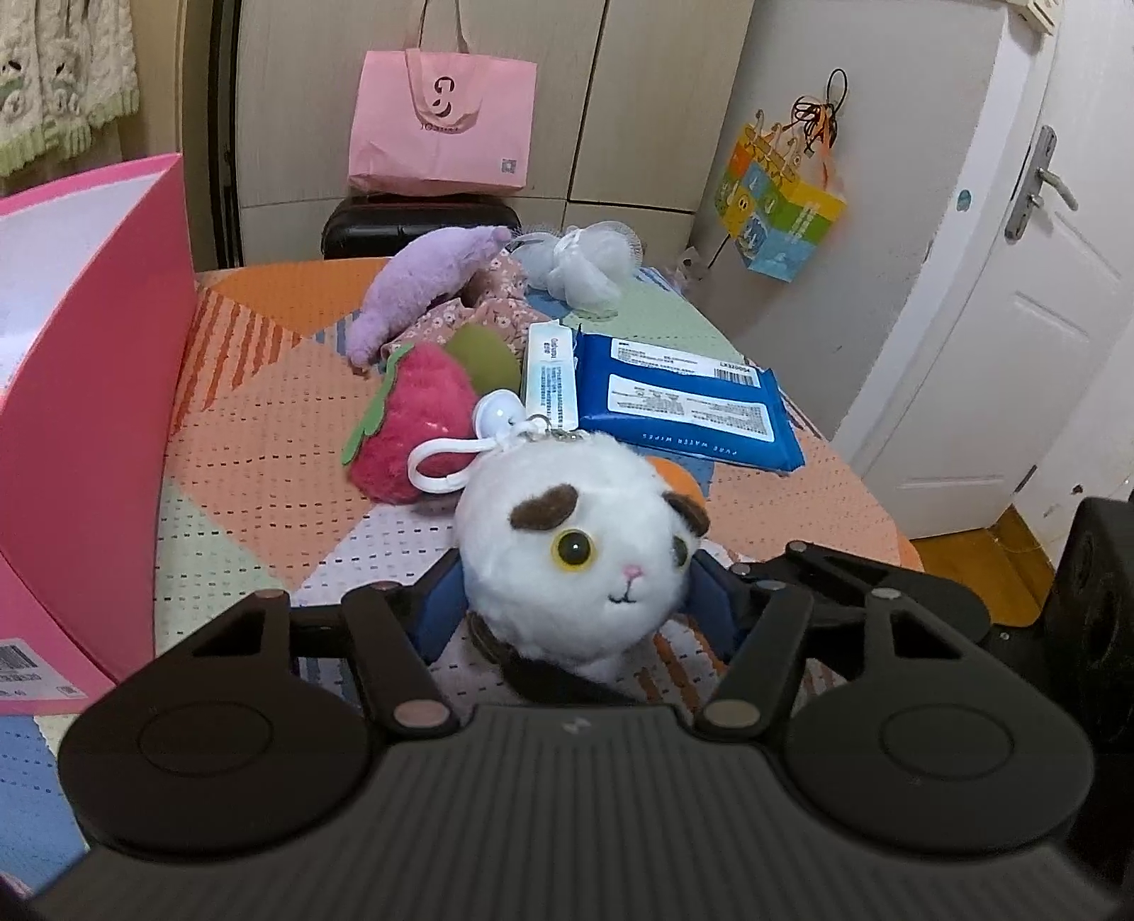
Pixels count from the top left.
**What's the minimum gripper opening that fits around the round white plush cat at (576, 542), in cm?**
About 7 centimetres, judging by the image.

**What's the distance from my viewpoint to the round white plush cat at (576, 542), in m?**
0.13 metres, roughly.

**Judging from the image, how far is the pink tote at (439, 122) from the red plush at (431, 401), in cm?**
roughly 79 centimetres

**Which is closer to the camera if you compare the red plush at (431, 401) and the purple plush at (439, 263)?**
The red plush.

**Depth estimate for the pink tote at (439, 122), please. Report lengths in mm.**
Somewhere near 759 millimetres.

